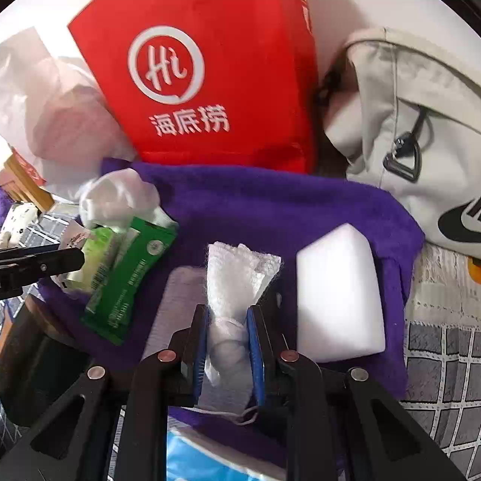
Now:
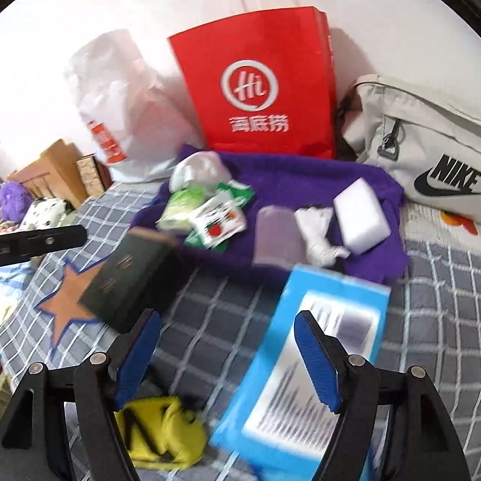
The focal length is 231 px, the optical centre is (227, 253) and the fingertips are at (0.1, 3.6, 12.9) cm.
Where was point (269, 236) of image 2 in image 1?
[170, 326]
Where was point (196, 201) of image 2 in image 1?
[100, 249]
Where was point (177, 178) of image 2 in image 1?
[83, 213]
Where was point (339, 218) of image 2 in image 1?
[300, 293]
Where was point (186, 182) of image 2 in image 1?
[90, 221]
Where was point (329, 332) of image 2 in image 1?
out of view
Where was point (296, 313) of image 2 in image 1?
out of view
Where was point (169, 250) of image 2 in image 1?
[47, 339]
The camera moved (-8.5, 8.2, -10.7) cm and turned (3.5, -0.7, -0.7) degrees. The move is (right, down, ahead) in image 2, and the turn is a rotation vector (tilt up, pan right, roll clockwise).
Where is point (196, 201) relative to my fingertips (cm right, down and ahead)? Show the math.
Match in image 1: (100, 249)
Lens distortion: too large to triangulate
Estimated depth: about 31.9 cm
Right of the camera: about -4.4 cm
Down from the camera: about -7.3 cm
From the fingertips = (right, down, depth) - fingertips = (-4.4, -7.3, 31.9) - (0.1, 3.6, 12.9) = (-4.5, -10.9, 19.0) cm
Between the fingers? no
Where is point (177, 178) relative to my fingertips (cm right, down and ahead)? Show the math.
Match in image 1: (83, 213)
Lens distortion: too large to triangulate
Estimated depth: about 33.7 cm
Right of the camera: about -7.7 cm
Down from the camera: about -11.5 cm
From the fingertips = (right, down, depth) - fingertips = (-7.7, -11.5, 33.7) - (0.1, 3.6, 12.9) = (-7.8, -15.1, 20.8) cm
Between the fingers? no
